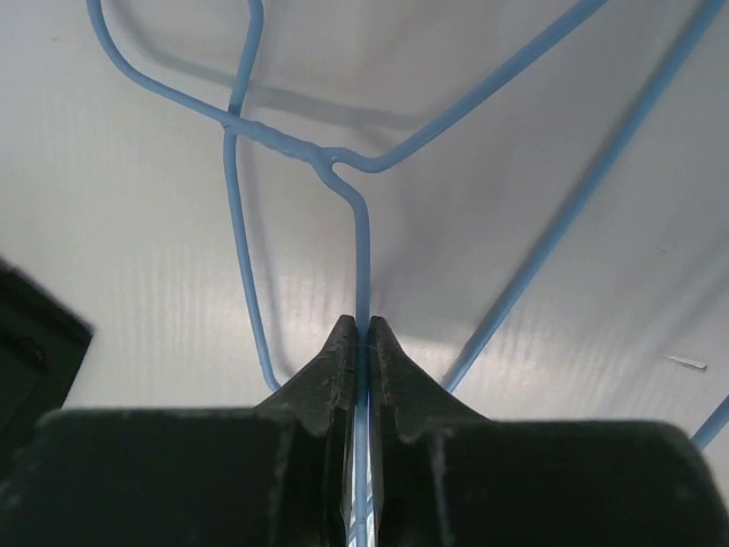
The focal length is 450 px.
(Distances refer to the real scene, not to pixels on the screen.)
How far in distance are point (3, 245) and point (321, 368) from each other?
160mm

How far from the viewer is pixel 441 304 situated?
6.02 inches

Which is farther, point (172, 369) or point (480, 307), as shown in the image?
point (172, 369)

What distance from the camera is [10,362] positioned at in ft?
0.60

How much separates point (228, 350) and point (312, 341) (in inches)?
1.40

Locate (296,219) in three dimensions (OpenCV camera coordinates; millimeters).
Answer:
(-24, -18, 152)

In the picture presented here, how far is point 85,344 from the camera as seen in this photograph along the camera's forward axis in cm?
18.2

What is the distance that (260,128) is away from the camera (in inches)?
5.67

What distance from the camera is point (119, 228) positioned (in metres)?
0.17

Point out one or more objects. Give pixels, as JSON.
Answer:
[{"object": "stiff wire hanger", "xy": [362, 234]}]

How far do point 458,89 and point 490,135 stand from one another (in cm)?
1.6

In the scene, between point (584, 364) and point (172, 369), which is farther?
point (172, 369)

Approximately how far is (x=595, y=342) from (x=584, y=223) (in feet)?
0.14

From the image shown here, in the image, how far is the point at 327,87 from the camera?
0.14 m

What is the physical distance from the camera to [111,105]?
0.492ft

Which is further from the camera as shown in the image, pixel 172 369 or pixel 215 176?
pixel 172 369

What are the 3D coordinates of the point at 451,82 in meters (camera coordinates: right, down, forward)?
(0.024, -0.056, 0.130)

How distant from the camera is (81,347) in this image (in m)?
0.18
